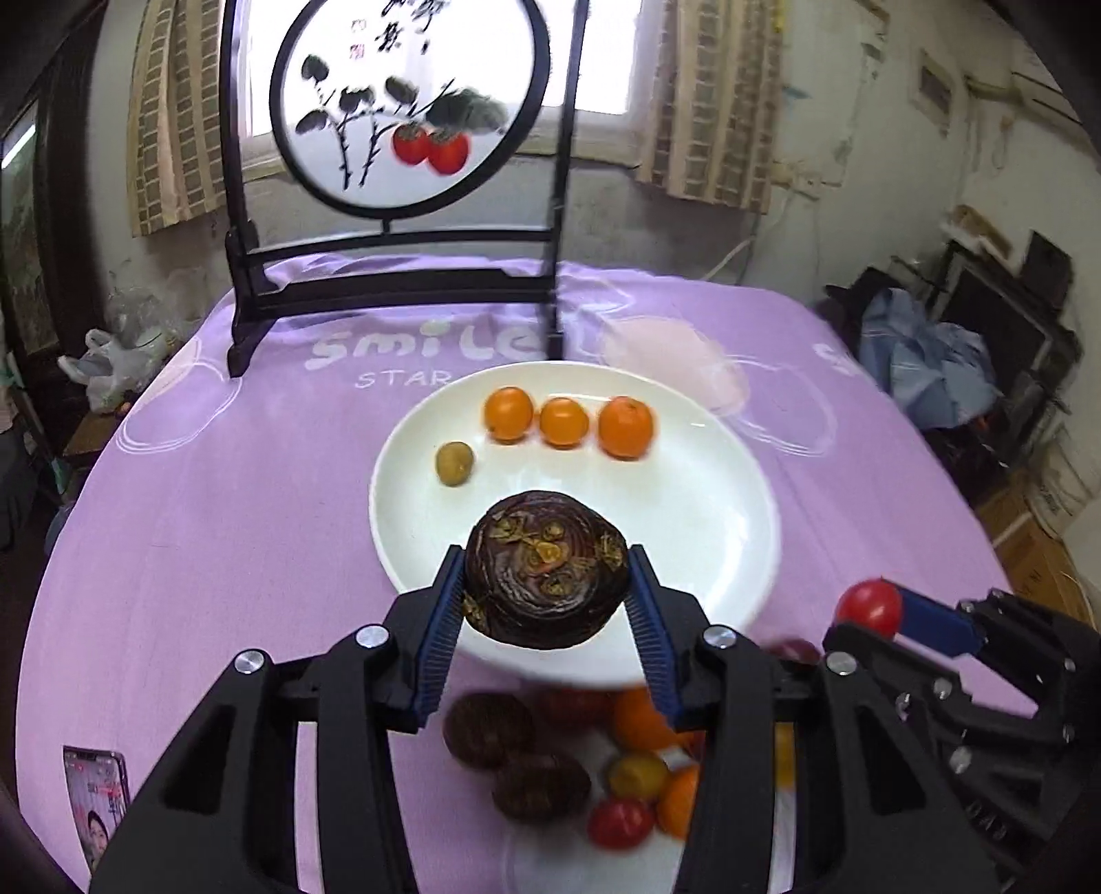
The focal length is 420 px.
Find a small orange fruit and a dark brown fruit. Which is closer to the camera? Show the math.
Small orange fruit: at (625, 423), depth ≈ 29.2 cm
Dark brown fruit: at (548, 578), depth ≈ 10.1 cm
Comparison: 10.1 < 29.2
Closer to the camera: dark brown fruit
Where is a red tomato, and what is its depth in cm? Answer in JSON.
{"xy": [869, 603], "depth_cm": 10.7}
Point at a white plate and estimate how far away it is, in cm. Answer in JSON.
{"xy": [697, 500], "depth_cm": 28.7}
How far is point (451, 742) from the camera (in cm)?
15.8
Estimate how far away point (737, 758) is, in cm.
4.7
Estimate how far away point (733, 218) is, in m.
0.936
